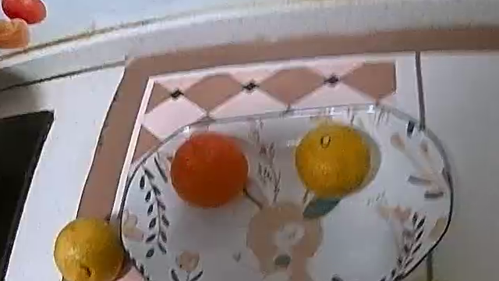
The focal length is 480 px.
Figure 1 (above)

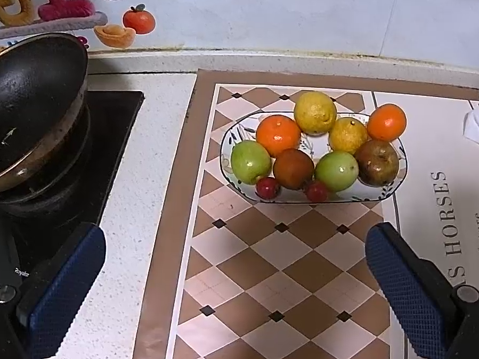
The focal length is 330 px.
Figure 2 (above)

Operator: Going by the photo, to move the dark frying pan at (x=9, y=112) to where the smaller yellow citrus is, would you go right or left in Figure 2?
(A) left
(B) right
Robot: (B) right
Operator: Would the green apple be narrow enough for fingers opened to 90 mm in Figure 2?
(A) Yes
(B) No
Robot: (A) Yes
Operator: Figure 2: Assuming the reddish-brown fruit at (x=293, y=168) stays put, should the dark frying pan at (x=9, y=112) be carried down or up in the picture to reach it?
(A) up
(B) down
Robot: (B) down
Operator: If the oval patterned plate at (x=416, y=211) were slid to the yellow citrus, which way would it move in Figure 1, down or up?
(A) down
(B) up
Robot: (B) up
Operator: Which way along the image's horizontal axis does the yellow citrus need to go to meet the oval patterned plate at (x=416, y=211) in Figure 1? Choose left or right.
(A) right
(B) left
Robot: (A) right
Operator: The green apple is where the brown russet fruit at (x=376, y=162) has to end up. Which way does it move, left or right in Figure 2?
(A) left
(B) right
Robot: (A) left
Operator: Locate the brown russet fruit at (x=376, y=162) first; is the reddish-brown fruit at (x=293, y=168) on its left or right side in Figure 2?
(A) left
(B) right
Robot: (A) left
